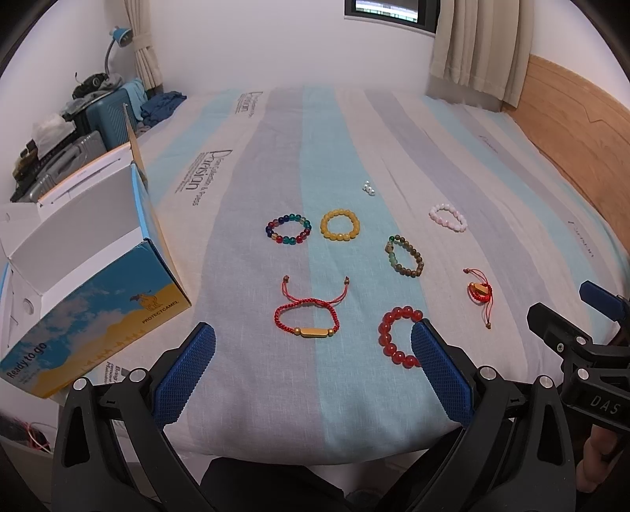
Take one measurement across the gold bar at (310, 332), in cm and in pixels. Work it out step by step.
Physical size ≈ 2.9 cm
Endpoints: (300, 332), (328, 332)
Size in the image = 328 − 300 = 28 px
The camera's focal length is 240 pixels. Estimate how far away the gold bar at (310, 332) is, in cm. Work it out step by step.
Depth = focal length × physical size ÷ size in the image = 240 × 2.9 ÷ 28 = 24.9 cm
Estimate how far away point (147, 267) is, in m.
0.195
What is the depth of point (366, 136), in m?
0.643
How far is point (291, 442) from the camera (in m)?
0.187
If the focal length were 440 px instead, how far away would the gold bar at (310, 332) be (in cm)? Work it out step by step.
Depth = focal length × physical size ÷ size in the image = 440 × 2.9 ÷ 28 = 45.6 cm
